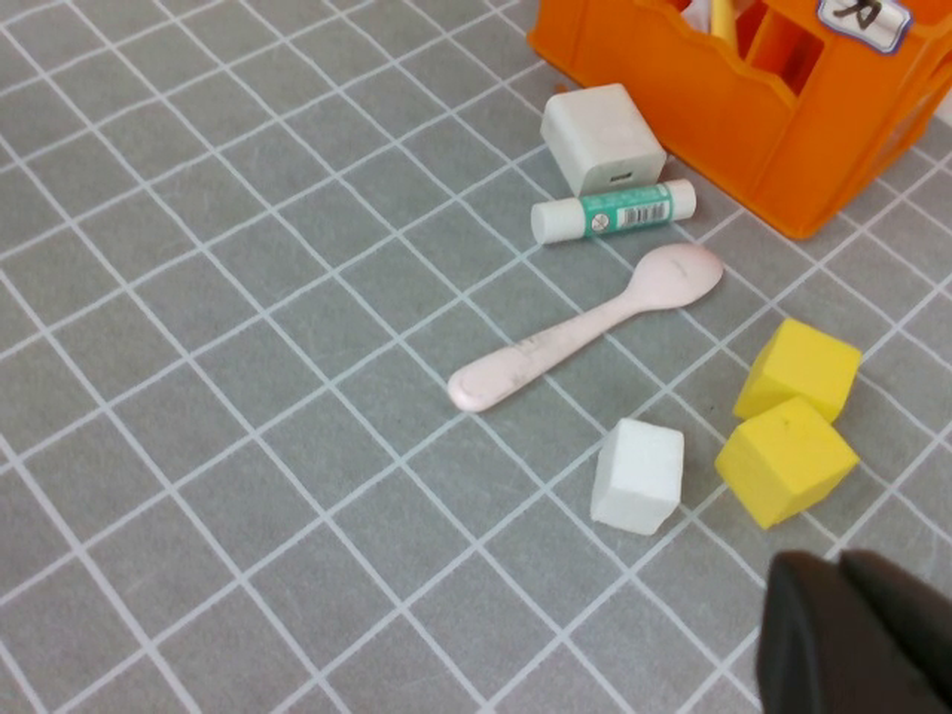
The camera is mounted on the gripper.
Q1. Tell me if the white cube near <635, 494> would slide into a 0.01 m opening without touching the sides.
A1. No.

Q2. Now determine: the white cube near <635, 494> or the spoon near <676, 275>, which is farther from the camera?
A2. The spoon.

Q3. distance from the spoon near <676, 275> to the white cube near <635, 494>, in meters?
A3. Roughly 0.137 m.

